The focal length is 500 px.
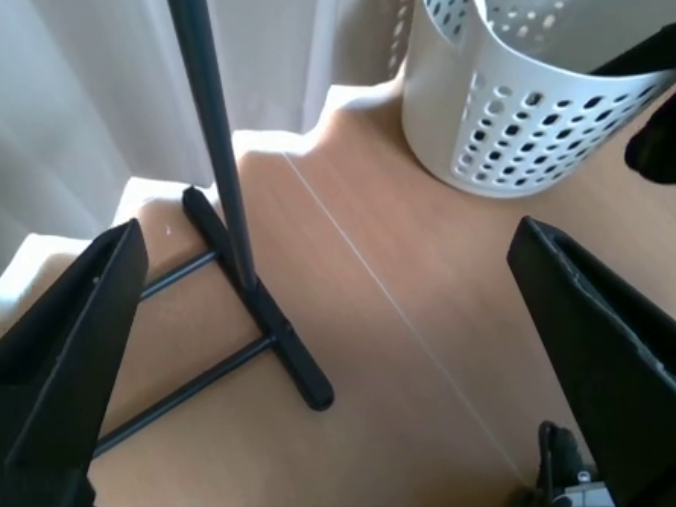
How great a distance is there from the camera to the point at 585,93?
23.16 inches

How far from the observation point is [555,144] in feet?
2.29

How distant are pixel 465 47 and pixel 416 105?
0.21m

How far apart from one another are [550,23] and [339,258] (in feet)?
1.87

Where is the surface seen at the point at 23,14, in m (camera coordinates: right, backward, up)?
(-0.312, -0.465, 0.238)

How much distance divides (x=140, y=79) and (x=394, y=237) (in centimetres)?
45.6

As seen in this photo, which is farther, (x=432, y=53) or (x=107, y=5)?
(x=432, y=53)

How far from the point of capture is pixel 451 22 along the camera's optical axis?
2.160ft

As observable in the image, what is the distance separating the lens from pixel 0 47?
0.45m

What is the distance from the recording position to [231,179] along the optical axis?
1.491 feet

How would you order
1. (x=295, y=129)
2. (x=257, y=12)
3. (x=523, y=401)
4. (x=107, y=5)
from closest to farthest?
(x=107, y=5) < (x=257, y=12) < (x=523, y=401) < (x=295, y=129)

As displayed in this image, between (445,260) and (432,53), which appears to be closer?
(432,53)

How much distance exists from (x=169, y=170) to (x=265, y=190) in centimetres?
16.6

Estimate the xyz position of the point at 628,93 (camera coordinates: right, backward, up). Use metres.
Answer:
(0.335, -0.605, 0.186)

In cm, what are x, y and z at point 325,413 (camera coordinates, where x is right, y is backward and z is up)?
(-1.9, -71.0, -22.9)

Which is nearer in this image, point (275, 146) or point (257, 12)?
point (257, 12)

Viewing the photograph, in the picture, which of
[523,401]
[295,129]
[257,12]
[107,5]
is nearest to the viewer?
[107,5]

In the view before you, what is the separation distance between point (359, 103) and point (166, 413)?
63.6 centimetres

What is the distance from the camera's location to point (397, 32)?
0.82 metres

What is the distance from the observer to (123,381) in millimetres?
700

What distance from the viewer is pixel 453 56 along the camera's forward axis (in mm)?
627

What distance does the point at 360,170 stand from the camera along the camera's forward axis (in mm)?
885

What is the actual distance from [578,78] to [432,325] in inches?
15.32
